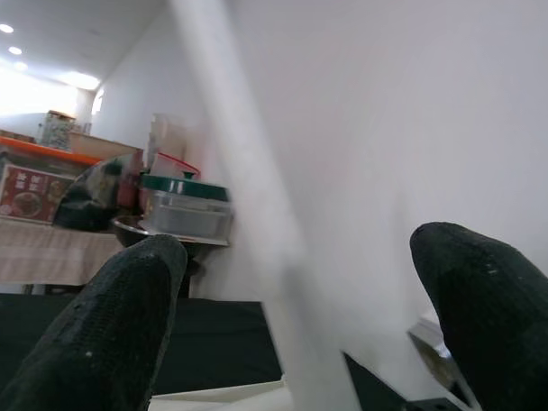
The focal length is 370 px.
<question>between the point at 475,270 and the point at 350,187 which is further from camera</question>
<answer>point at 350,187</answer>
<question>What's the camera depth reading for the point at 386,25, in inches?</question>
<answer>33.4</answer>
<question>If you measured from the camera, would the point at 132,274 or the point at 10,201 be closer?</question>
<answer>point at 132,274</answer>
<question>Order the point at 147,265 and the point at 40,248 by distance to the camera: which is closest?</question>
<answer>point at 147,265</answer>
